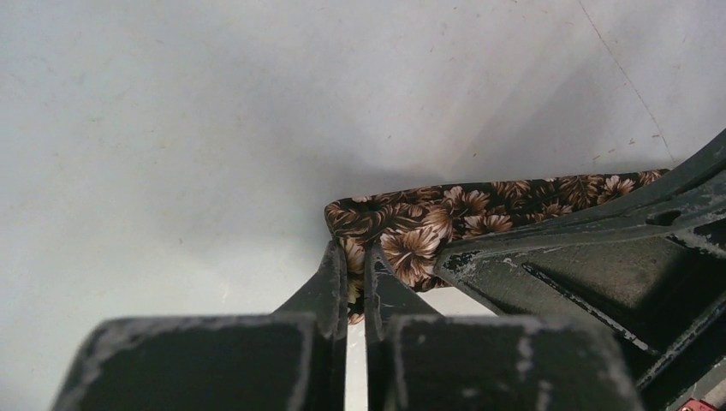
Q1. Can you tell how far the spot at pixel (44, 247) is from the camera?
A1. About 12.1 centimeters.

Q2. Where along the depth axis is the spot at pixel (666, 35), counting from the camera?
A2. The spot at pixel (666, 35) sits about 19.5 centimeters away.

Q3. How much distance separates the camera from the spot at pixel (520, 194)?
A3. The camera is 17.8 centimeters from the spot at pixel (520, 194).

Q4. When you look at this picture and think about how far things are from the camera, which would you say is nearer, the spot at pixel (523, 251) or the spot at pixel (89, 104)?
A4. I'd say the spot at pixel (89, 104).

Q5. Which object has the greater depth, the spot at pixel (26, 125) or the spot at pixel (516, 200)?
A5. Probably the spot at pixel (516, 200).

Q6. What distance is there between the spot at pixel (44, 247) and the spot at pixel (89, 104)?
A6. 5.0 centimeters or so.

